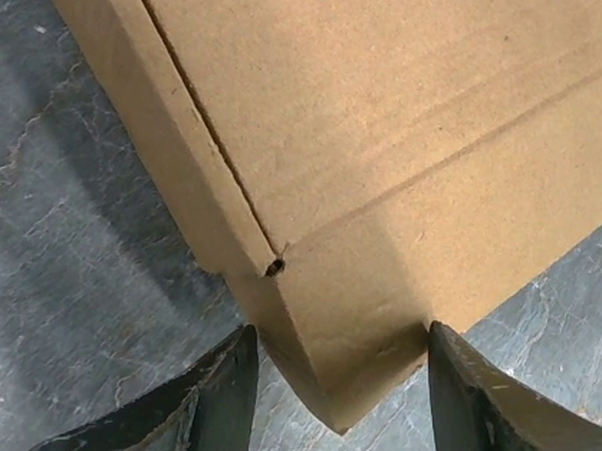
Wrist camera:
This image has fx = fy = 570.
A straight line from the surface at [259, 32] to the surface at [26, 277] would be 8.4 cm long.
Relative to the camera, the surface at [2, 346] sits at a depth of 14.2 cm.
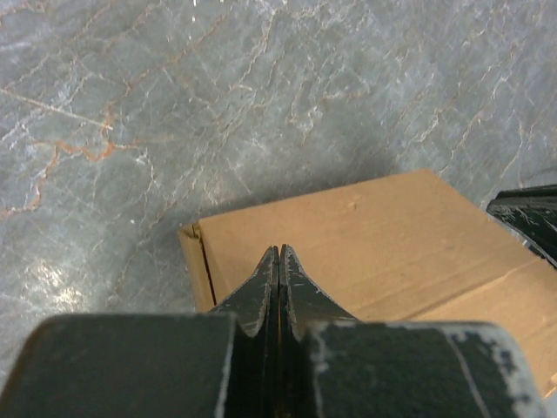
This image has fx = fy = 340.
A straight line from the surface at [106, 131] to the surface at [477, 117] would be 34.4 cm long.
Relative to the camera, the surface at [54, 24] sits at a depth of 19.1 cm.
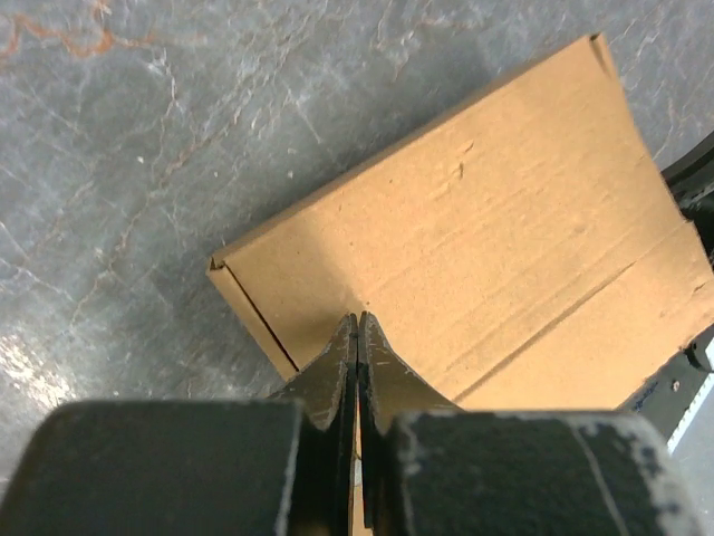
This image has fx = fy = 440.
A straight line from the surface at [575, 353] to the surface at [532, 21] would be 22.2 cm long.
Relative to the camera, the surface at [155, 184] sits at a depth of 17.6 cm.
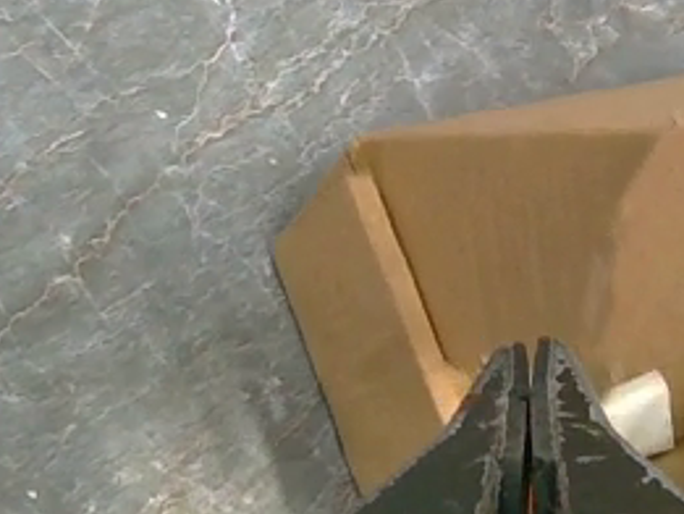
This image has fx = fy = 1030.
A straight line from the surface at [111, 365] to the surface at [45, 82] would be 6.7 cm long.
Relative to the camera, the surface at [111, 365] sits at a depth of 24.1 cm.
